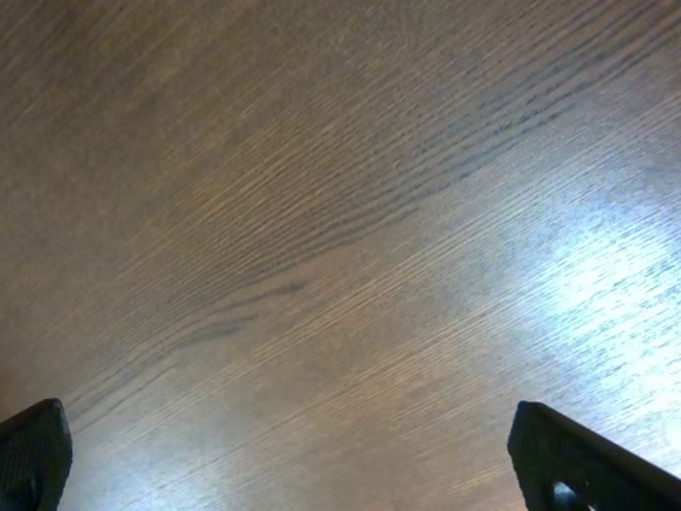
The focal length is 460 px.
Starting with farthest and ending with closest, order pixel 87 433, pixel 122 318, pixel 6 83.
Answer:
pixel 87 433 → pixel 122 318 → pixel 6 83

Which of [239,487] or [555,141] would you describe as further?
[239,487]

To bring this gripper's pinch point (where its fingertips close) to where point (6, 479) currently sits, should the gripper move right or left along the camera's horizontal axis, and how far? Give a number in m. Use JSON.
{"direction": "left", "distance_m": 0.044}

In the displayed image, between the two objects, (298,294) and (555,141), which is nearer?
(555,141)

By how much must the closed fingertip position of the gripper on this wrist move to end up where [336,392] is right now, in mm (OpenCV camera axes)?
(7, 54, 204)

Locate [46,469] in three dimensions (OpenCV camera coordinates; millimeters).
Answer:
(-55, 40, 80)

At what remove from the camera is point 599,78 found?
235mm

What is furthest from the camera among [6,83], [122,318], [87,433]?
[87,433]

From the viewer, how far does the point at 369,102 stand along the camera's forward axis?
236 mm

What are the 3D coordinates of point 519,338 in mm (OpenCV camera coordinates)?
(106, 49, 286)

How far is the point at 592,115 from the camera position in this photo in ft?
0.792

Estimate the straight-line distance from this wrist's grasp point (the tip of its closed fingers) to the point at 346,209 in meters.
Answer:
0.172

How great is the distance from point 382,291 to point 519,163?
0.100 meters

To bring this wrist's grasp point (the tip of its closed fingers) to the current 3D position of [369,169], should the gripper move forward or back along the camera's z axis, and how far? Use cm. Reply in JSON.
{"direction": "forward", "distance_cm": 15.4}

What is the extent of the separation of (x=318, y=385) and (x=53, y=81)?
0.233 meters

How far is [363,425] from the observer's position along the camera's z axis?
0.307m

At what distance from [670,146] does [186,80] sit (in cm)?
24.8

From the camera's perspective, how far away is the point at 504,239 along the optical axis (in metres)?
0.264

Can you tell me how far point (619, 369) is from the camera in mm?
295

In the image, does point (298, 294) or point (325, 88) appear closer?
point (325, 88)

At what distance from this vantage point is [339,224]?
0.258 metres

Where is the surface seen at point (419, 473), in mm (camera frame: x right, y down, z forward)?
(53, 150, 322)

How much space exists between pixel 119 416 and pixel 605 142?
337 mm

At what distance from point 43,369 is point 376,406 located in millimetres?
224

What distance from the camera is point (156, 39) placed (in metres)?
0.222

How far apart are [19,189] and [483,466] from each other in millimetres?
341

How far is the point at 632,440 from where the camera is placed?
0.314 metres
